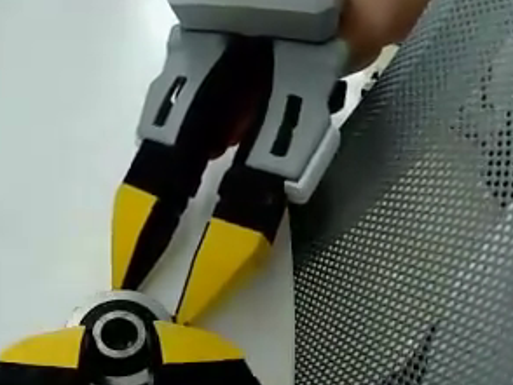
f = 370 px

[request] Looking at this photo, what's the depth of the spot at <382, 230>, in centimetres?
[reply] 18.1 centimetres.
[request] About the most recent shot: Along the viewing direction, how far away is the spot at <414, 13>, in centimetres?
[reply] 20.0 centimetres.
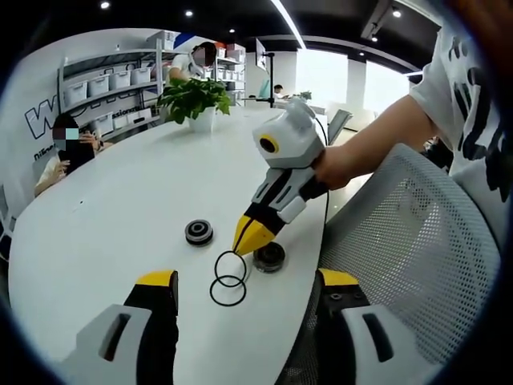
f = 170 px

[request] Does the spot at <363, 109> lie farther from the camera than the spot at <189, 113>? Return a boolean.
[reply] True
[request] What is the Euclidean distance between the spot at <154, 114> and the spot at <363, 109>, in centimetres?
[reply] 546.1 centimetres.
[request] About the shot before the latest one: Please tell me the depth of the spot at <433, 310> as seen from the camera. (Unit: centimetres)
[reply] 14.1 centimetres.
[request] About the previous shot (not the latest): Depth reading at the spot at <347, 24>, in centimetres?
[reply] 17.4 centimetres.
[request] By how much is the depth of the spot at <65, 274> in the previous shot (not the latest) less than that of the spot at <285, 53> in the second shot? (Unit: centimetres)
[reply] 386.9 centimetres.
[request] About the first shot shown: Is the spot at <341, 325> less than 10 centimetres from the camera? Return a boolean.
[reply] False
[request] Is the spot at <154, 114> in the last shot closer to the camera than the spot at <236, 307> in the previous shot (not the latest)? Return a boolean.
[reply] False
